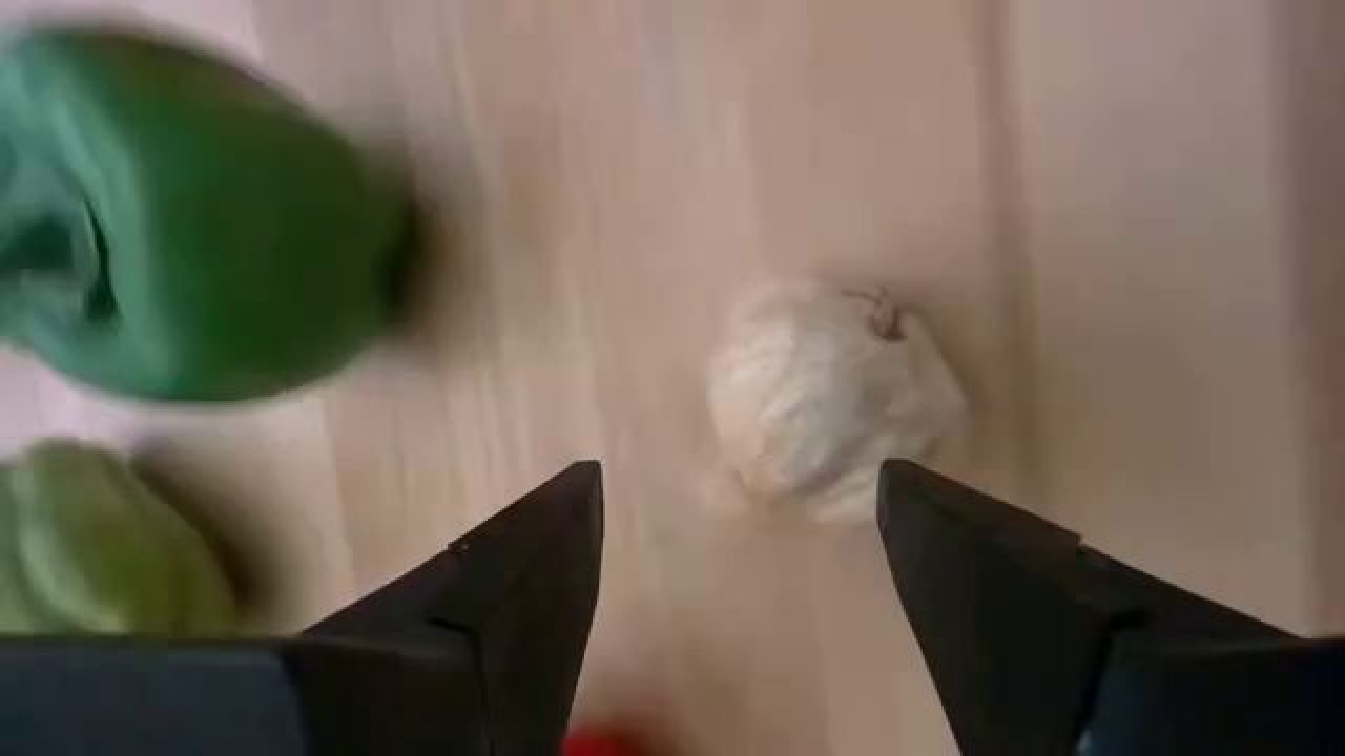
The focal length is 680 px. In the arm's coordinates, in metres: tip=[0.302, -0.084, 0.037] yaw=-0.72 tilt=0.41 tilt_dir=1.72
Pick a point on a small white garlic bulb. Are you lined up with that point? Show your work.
Small white garlic bulb: at (837, 400)
Spot straight below the gripper: (765, 477)
Gap right in the picture ≈ 0.014 m
Gap up in the picture ≈ 0.015 m
Picture right, in the arm's axes = (cos(yaw), sin(yaw)) = (cos(-0.72), sin(-0.72)) = (0.752, -0.659)
Picture up, in the arm's axes = (-sin(yaw), cos(yaw)) = (0.659, 0.752)
Move = gap right × picture right + gap up × picture up = 0.014 × (0.752, -0.659) + 0.015 × (0.659, 0.752) = (0.020, 0.002) m
Target = tip + move = (0.302, -0.084) + (0.020, 0.002) = (0.322, -0.082) m
Length of the move = √(0.020² + 0.002²) = 0.02010 m
Lined up (within 0.02 m)? 0.02010 ≥ 0.02, so no
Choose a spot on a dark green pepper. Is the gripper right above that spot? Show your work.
Dark green pepper: at (202, 219)
Spot straight below the gripper: (765, 477)
Gap right in the picture ≈ -0.102 m
Gap up in the picture ≈ 0.049 m
Picture right, in the arm's axes = (cos(yaw), sin(yaw)) = (cos(-0.72), sin(-0.72)) = (0.752, -0.659)
Picture up, in the arm's axes = (-sin(yaw), cos(yaw)) = (0.659, 0.752)
Move = gap right × picture right + gap up × picture up = -0.102 × (0.752, -0.659) + 0.049 × (0.659, 0.752) = (-0.044, 0.104) m
Target = tip + move = (0.302, -0.084) + (-0.044, 0.104) = (0.258, 0.020) m
Length of the move = √((-0.044)² + 0.104²) = 0.113 m
Lined up (within 0.02 m)? 0.113 ≥ 0.02, so no
